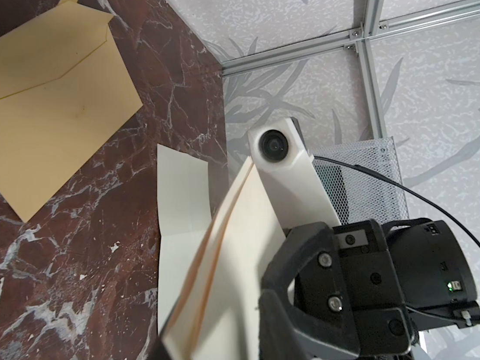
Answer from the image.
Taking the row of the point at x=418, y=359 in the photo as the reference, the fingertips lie above it.
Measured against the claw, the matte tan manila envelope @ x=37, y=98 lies left.
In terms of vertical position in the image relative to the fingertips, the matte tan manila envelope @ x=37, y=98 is further up.
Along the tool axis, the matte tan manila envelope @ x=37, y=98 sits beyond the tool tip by 8 inches.
